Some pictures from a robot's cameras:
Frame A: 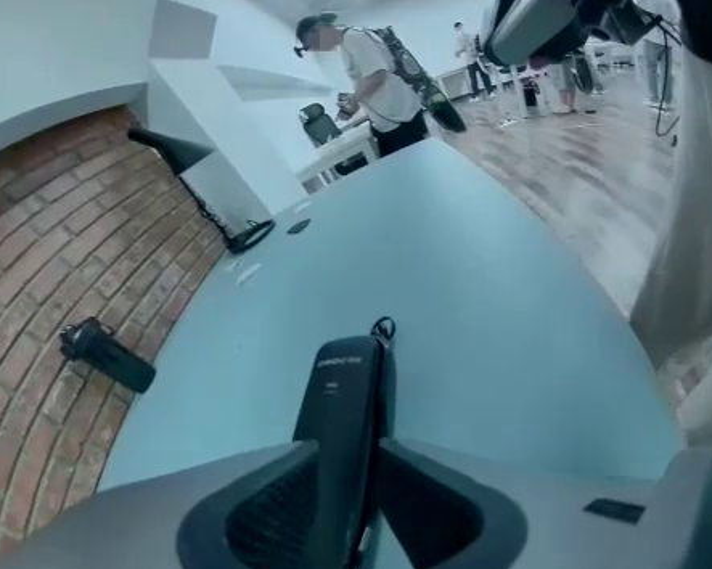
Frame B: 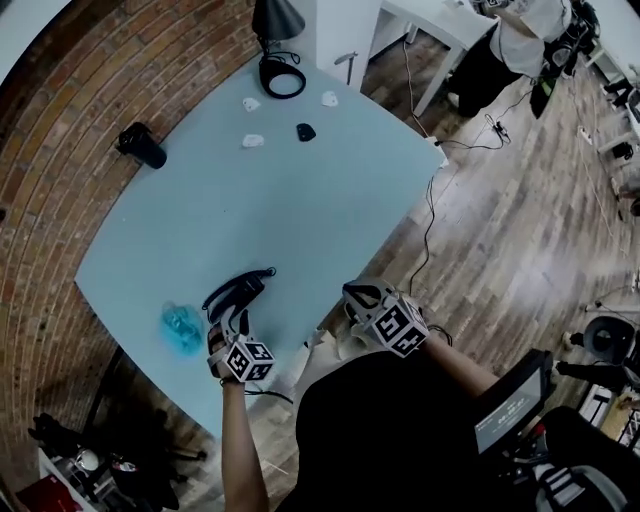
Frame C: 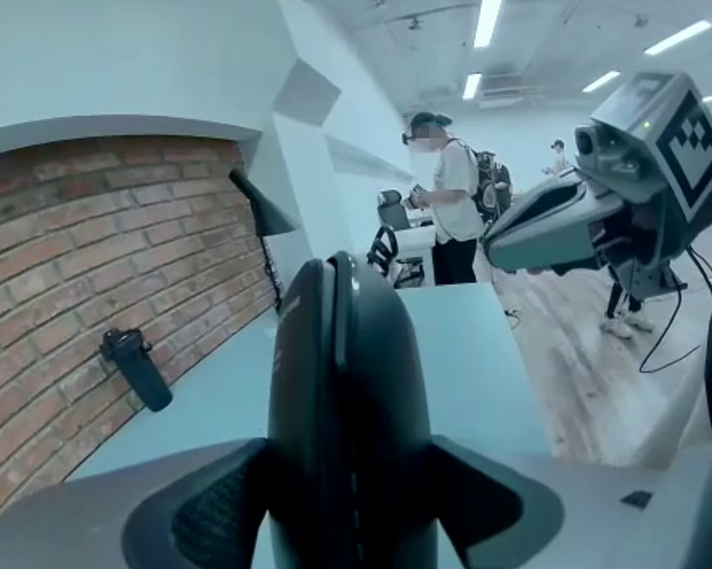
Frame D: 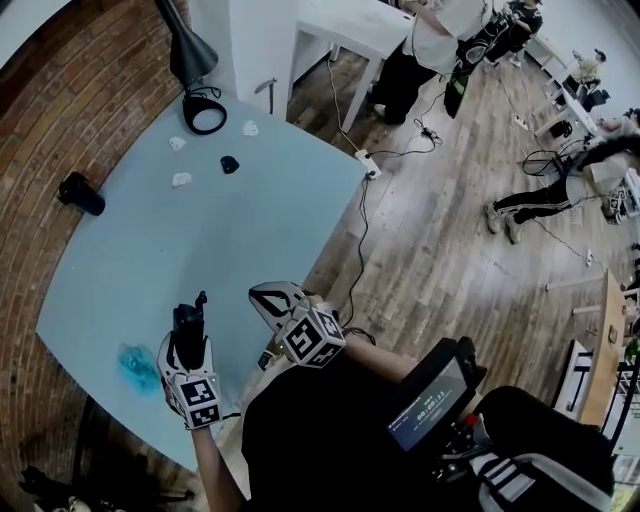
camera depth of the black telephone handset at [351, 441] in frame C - 81mm
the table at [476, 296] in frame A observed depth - 207mm
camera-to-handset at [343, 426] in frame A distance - 123mm
